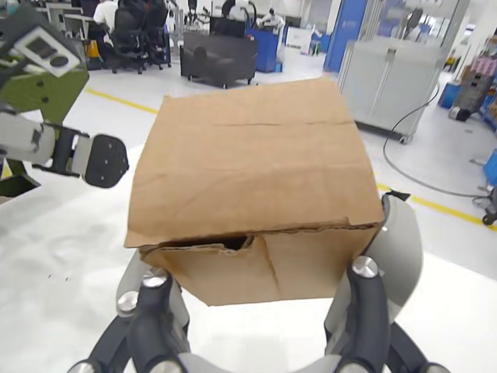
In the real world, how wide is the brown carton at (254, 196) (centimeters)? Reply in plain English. Looks like 8.1cm.
